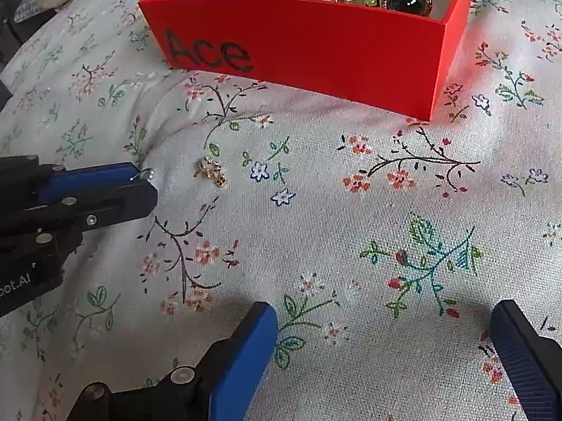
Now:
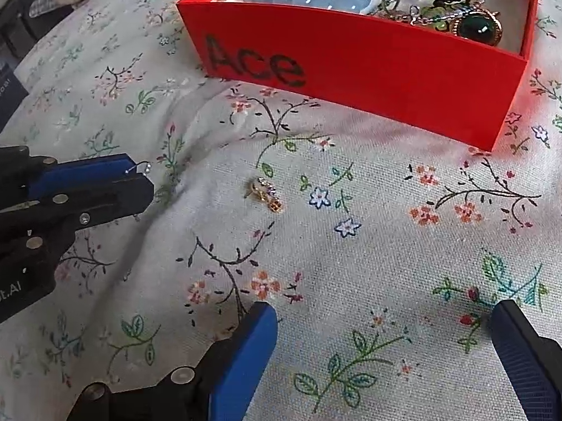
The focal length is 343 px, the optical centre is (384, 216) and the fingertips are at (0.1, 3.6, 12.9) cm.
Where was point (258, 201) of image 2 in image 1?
[206, 179]
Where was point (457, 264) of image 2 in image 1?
[384, 228]
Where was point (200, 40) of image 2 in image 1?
[161, 34]
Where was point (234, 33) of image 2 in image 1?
[188, 26]
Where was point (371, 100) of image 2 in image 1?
[313, 79]
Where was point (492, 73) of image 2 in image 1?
[419, 42]
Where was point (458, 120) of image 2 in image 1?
[393, 92]
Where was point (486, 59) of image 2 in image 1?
[412, 29]
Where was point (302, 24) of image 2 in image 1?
[246, 12]
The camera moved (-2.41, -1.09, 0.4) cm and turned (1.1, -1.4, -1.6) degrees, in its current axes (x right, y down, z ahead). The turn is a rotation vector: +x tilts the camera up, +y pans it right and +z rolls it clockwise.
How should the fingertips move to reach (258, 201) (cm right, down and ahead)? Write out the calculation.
Match in image 1: (206, 179)
Lens distortion: too large to triangulate
Depth by eye: about 14.1 cm
Right of the camera: about -5.4 cm
Down from the camera: about -0.7 cm
From the fingertips = (right, down, depth) - fingertips = (-5.4, -0.7, 14.1) - (0.1, 3.6, 12.9) = (-5.5, -4.3, 1.2) cm
Would closing now pinch that exact spot? no
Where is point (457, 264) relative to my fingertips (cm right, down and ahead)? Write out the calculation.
Match in image 1: (384, 228)
Lens distortion: small
Without the rotation = (384, 228) rotated by (-1.1, 1.4, 1.6) degrees = (392, 235)
Shift in x = 392 - 457 = -65 px
Pixels from centre = 392 - 384 = 8 px
Depth = (focal length * move right - pixels from centre * move ahead) / shift = (343 * (-2.41) - 8 * 0.4) / (-65) = (-826.63 - 3.2) / (-65) = -829.83 / (-65) = 12.8 cm
Right of the camera = (x - centre x) * depth / focal length = (457 - 384) * 12.8 / 343 = 2.7 cm
Down from the camera = (y - centre y) * depth / focal length = (264 - 216) * 12.8 / 343 = 1.8 cm
From the fingertips = (right, down, depth) - fingertips = (2.7, 1.8, 12.8) - (0.1, 3.6, 12.9) = (2.6, -1.8, -0.1) cm
Would closing now pinch that exact spot? maybe
